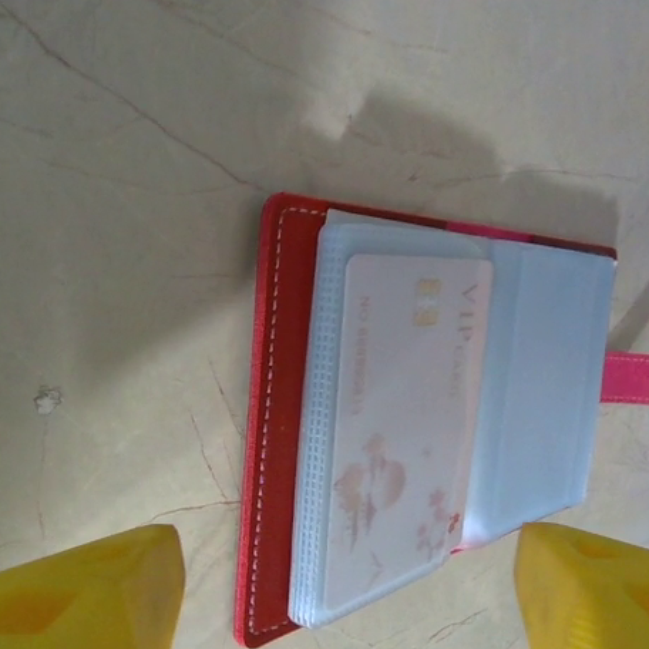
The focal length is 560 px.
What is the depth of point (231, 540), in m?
0.127
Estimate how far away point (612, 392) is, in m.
0.228
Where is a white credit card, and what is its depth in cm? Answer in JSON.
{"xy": [416, 310], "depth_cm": 13.6}
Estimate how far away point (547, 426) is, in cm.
19.3
